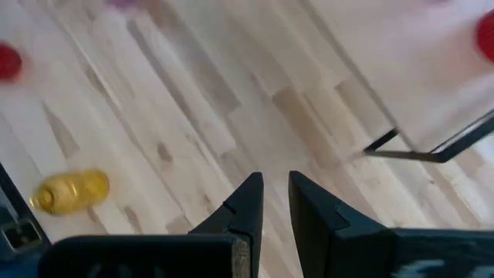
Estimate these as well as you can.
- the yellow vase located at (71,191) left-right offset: left: 26.3 centimeters
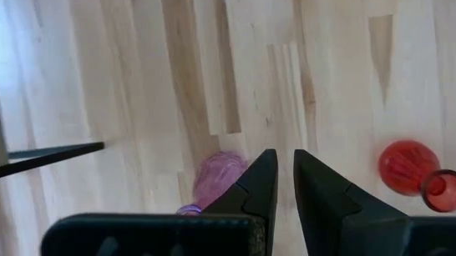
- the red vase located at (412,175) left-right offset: right: 16.7 centimeters
